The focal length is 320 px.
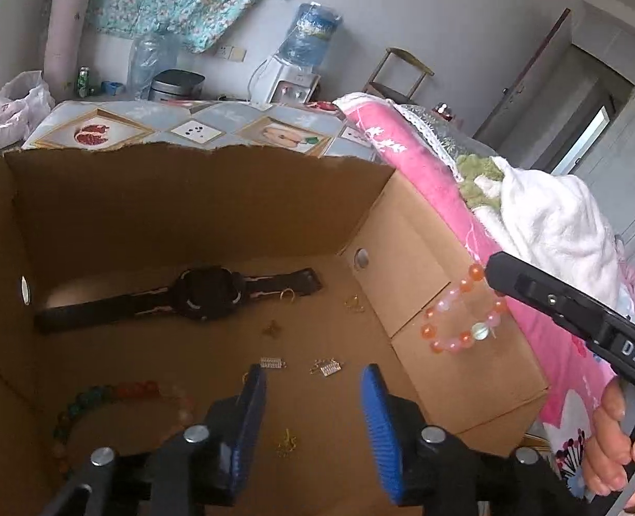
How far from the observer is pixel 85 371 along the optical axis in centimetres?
15.4

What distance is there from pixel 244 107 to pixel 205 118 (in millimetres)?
109

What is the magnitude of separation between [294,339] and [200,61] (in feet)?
6.283

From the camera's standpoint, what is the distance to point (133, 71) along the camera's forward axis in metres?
1.411

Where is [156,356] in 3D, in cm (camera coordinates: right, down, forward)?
(-10.7, 6.3, 18.5)

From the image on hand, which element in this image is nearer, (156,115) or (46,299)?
(46,299)

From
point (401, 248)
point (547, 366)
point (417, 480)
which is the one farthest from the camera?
point (547, 366)

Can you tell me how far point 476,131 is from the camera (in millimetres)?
2292

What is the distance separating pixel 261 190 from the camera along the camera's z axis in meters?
0.227

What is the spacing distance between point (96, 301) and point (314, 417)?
17.7 cm

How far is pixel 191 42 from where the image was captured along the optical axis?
4.644ft

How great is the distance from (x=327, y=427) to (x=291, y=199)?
0.172 meters

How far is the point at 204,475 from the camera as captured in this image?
0.194 feet

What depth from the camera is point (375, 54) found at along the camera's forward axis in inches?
69.19

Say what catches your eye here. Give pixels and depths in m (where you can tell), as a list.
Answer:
- water dispenser [315,33]
- multicoloured bead bracelet [118,398]
- black watch [206,300]: 0.216 m
- open cardboard box [206,209]: 0.215 m
- white cloth [548,225]: 0.492 m
- pink flowered blanket [419,178]

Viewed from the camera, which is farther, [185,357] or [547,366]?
[547,366]

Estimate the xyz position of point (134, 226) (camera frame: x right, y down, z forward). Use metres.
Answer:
(-0.124, -0.025, 0.192)

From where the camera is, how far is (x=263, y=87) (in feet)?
5.798
